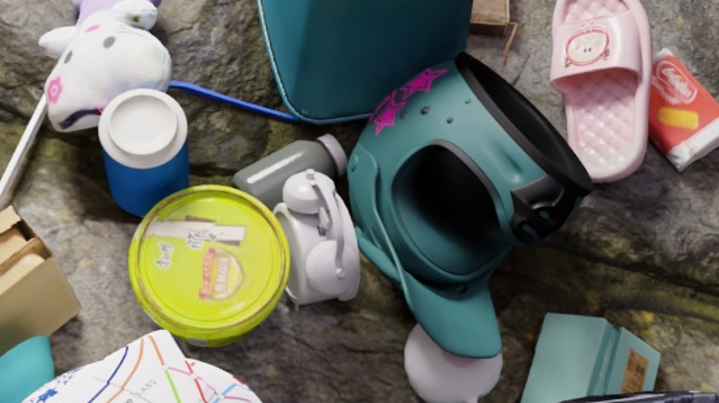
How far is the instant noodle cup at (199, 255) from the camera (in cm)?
111.8
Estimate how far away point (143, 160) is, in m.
1.093
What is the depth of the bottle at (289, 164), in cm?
118.0
